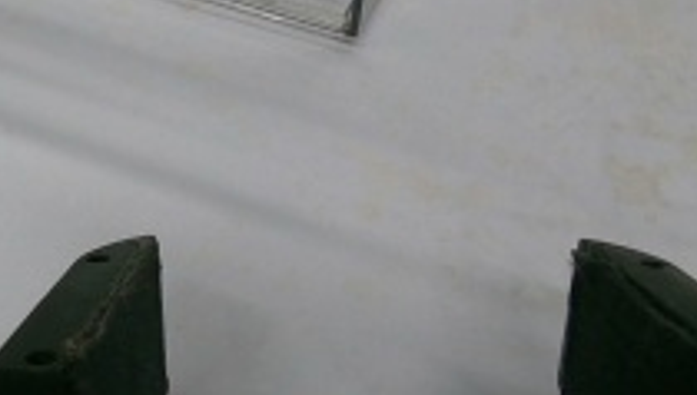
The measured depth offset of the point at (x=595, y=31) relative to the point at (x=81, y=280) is 98 mm.
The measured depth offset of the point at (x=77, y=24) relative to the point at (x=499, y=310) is 34 mm.
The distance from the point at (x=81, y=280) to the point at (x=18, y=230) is 58 mm.
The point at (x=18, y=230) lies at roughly 128 mm from the camera.
